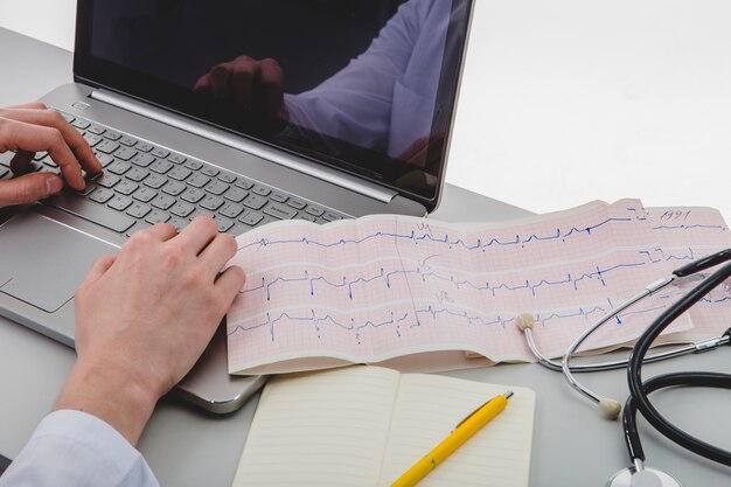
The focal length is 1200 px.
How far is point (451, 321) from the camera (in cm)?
86.1
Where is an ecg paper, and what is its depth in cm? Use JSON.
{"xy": [463, 284], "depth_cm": 89.6}
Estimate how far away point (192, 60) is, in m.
1.02
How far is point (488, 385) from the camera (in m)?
0.84
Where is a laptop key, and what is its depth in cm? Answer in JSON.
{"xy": [91, 211], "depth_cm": 95.0}
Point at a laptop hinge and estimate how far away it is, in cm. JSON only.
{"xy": [248, 146], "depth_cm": 102.8}
